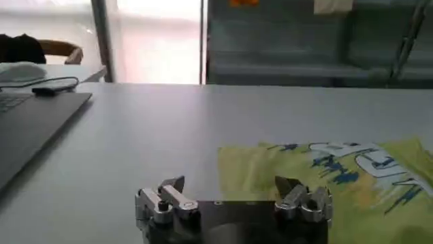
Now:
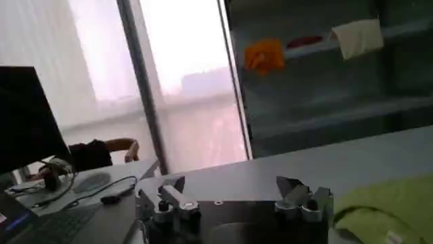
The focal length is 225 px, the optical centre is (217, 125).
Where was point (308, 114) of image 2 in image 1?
[266, 61]
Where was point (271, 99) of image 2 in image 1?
[236, 38]
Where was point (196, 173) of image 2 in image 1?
[146, 86]
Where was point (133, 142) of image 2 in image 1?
[75, 48]
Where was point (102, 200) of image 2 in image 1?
[33, 90]
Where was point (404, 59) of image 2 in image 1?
[362, 31]
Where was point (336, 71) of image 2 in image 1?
[303, 26]
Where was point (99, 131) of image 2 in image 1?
[31, 26]
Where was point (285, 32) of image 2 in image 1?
out of view
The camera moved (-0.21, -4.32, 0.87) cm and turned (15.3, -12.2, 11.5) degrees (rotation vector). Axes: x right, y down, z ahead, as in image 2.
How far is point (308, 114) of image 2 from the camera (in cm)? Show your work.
Same point in image 1: (266, 61)
Lens distortion: small
With the camera's turn undone = (266, 61) rotated by (-15.3, 12.2, -11.5) degrees = (307, 107)
Disparity in y = 107 - 114 = -7 px, too small to triangulate
Depth by eye ≈ 125.3 cm
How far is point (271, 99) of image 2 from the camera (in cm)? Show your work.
Same point in image 1: (236, 38)
Lens distortion: small
With the camera's turn undone = (236, 38) rotated by (-15.3, 12.2, -11.5) degrees = (271, 93)
Disparity in y = 93 - 99 = -6 px, too small to triangulate
Depth by eye ≈ 147.6 cm
